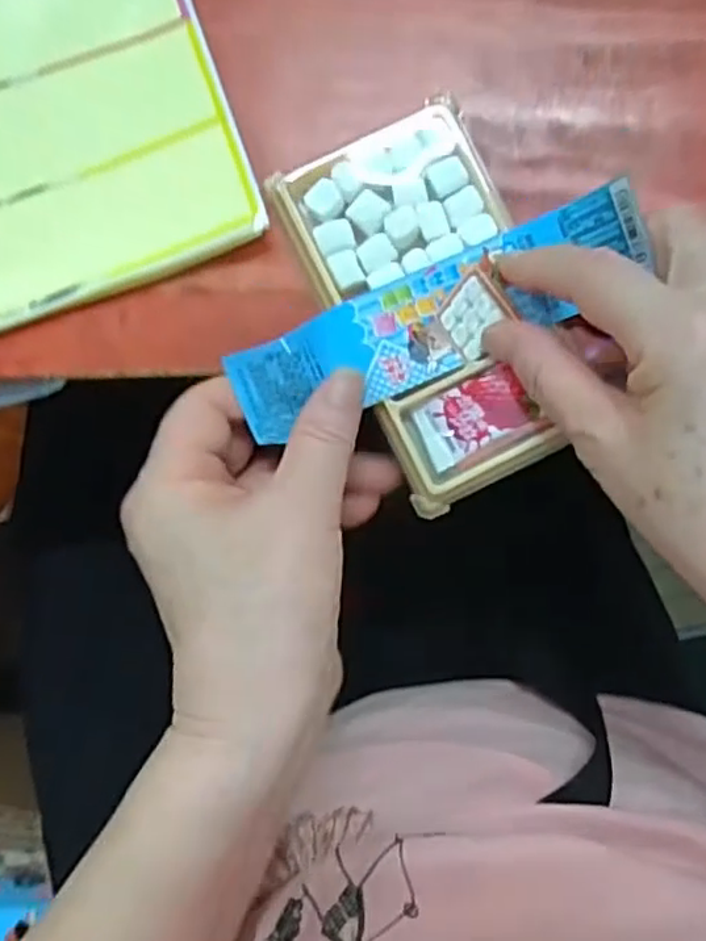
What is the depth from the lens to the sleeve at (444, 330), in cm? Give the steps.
Opposite edges: (241, 409), (645, 224)
True size parallel to the image plane ≈ 15.6 cm
Size in pixels = √((645 - 241)² + (409 - 224)²) = 444 px
Focal length ≈ 780 px
Distance from the camera = focal length × true size / size in pixels = 780 × 15.6 / 444 = 27.4 cm
